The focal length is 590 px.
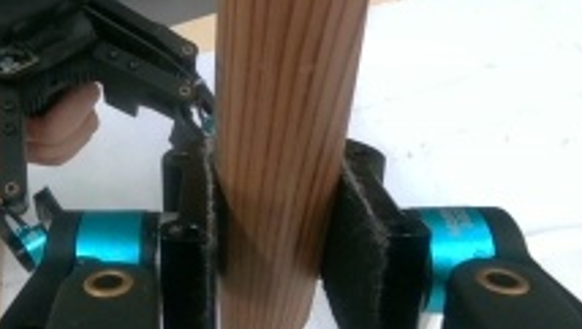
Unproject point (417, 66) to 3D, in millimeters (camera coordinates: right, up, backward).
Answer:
(99, 79, -493)

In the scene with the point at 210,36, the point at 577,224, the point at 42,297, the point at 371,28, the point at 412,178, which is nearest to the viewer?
the point at 42,297

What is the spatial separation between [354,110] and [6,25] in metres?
0.287

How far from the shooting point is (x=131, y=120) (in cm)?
48.7

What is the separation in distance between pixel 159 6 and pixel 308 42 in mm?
1910

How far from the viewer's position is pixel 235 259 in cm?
9.6

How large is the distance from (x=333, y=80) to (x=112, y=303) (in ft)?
0.130

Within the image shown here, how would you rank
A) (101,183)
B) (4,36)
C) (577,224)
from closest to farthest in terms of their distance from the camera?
(4,36), (577,224), (101,183)

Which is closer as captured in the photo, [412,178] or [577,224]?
[577,224]

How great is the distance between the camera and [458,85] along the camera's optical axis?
1.537 ft

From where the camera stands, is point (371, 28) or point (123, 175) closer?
point (123, 175)

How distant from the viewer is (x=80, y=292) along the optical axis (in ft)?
0.205

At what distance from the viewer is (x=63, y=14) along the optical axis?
248mm

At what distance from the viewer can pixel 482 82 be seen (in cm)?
46.8

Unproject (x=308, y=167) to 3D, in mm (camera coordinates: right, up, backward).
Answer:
(2, 0, -85)

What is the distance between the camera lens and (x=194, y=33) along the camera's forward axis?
0.599 metres

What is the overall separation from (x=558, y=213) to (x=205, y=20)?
1.290ft

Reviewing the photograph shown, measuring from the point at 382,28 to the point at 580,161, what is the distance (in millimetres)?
206

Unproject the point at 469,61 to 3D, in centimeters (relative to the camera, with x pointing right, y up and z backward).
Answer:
(13.8, 8.1, -48.8)

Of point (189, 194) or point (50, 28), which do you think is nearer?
point (189, 194)

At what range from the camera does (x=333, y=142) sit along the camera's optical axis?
8.5 centimetres

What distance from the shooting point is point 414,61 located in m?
0.497

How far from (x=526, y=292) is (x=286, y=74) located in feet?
0.124
